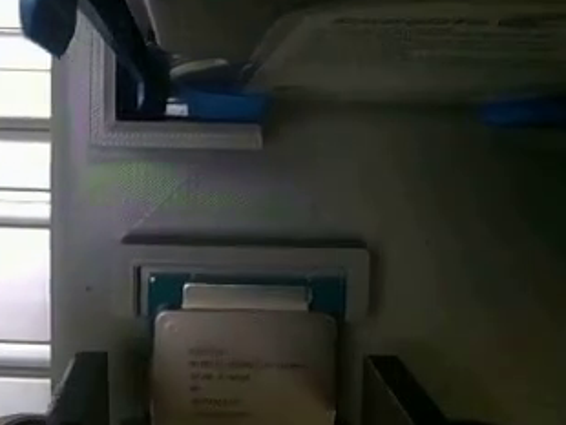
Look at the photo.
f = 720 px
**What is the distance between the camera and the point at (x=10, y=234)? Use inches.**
6.9 in.

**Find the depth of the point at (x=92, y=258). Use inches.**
6.8 in.

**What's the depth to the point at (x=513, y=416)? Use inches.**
7.5 in.

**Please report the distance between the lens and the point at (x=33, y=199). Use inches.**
6.9 in.

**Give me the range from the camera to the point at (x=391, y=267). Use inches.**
7.1 in.

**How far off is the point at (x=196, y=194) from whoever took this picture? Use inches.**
6.8 in.

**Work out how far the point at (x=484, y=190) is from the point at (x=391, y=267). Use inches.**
1.1 in.

